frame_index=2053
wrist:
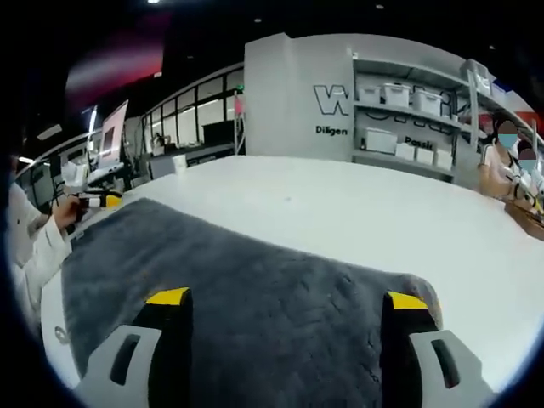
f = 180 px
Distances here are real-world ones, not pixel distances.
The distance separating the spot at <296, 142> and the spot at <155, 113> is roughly 557cm.
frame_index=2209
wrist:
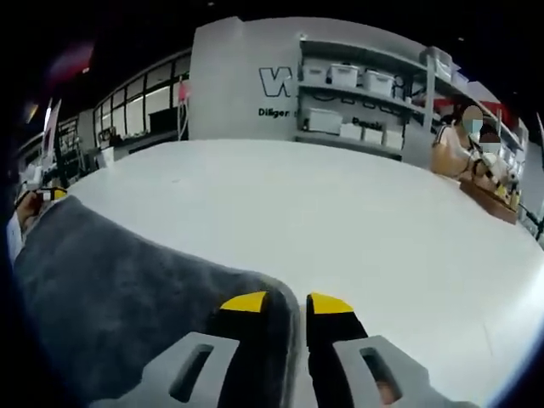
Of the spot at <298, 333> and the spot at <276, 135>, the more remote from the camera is the spot at <276, 135>.
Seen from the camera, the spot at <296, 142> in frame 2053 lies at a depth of 260cm.
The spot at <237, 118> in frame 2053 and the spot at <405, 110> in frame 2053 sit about 230cm from each other.
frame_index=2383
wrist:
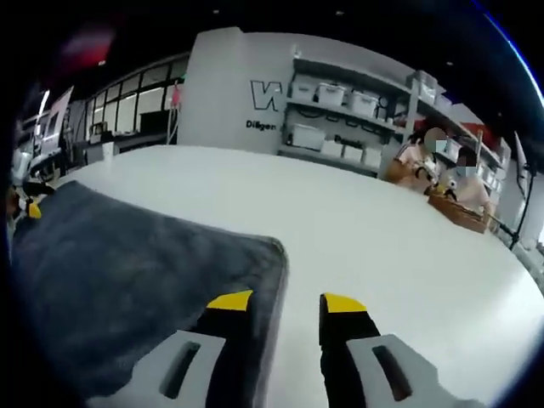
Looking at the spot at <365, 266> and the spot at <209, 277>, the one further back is the spot at <365, 266>.
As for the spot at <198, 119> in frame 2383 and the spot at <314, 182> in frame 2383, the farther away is the spot at <198, 119> in frame 2383.
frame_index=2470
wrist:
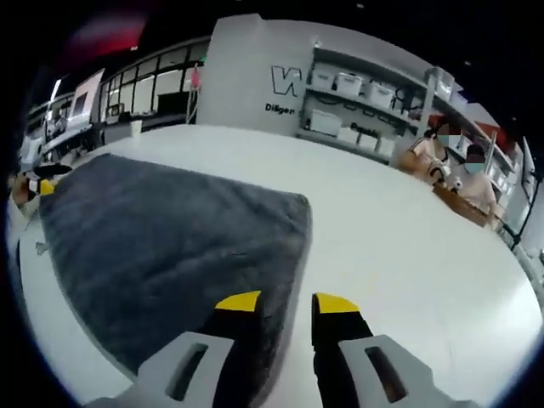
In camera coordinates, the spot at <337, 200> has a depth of 35cm.
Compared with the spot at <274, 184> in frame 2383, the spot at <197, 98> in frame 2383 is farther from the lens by 171cm.
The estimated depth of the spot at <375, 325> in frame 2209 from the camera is 10cm.
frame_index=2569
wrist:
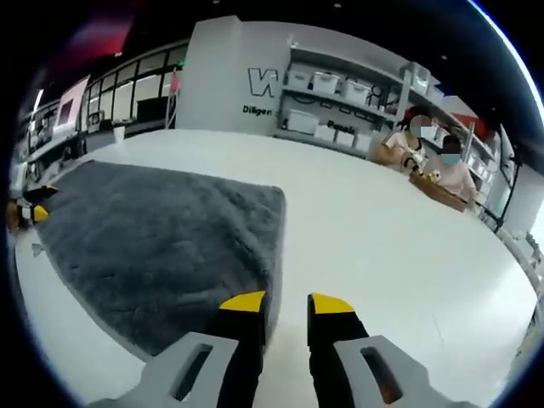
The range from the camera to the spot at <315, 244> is 23cm.
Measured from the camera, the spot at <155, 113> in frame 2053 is 444cm away.
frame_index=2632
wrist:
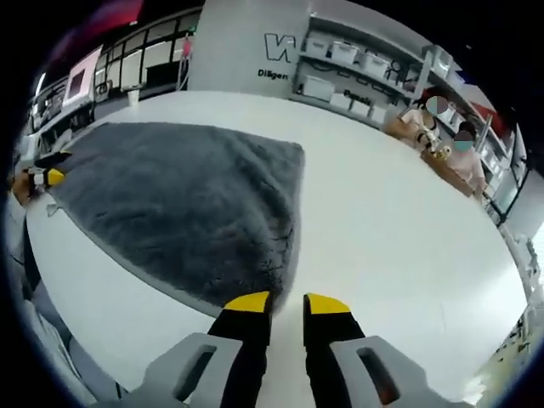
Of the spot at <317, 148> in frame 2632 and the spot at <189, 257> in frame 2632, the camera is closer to the spot at <189, 257> in frame 2632.
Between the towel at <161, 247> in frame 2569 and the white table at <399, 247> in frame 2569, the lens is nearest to the towel.
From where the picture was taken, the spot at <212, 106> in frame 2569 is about 235cm away.
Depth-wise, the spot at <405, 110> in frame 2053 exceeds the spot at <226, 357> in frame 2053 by 118cm.
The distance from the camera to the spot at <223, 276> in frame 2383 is 16cm.
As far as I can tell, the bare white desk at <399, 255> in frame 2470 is 23cm from the camera.
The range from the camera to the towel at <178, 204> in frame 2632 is 17cm.
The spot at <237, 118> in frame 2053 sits 246cm from the camera.
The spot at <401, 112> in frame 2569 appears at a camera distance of 161cm.
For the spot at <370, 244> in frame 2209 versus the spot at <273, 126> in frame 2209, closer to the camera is the spot at <370, 244> in frame 2209.
